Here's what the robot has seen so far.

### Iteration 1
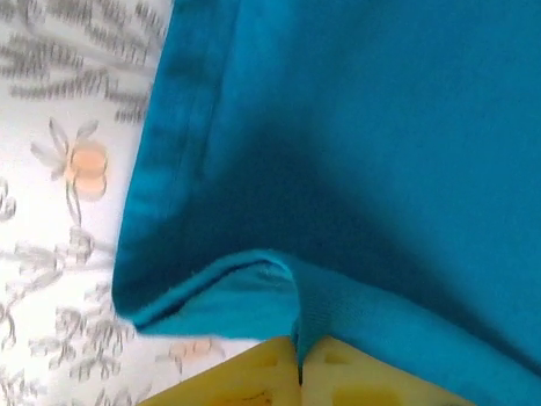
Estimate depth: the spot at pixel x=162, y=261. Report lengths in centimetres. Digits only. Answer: 15.6
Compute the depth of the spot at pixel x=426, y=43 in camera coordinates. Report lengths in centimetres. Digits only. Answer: 16.6
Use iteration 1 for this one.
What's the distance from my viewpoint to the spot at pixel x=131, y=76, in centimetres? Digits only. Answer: 14.1
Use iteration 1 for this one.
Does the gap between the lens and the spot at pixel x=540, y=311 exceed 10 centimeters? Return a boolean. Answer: true

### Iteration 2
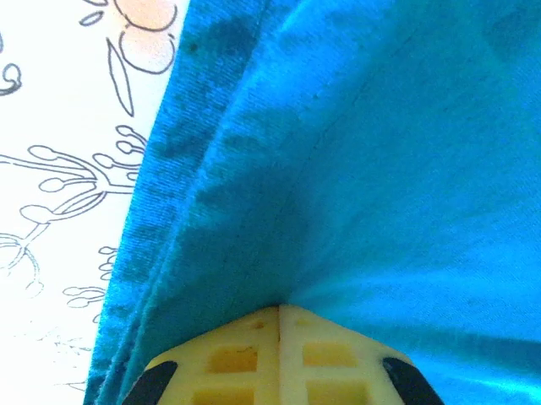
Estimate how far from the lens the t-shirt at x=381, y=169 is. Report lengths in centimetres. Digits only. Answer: 7.9
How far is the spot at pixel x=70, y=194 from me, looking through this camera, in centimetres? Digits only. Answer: 6.8
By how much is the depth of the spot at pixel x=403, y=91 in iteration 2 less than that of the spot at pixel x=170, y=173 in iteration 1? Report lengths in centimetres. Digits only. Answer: 7.7
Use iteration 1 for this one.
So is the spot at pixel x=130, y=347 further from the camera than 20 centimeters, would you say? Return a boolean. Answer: false
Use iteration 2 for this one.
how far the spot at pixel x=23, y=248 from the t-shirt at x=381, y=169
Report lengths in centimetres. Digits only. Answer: 8.2
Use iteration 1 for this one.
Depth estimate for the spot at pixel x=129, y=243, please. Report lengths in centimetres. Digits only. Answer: 15.2
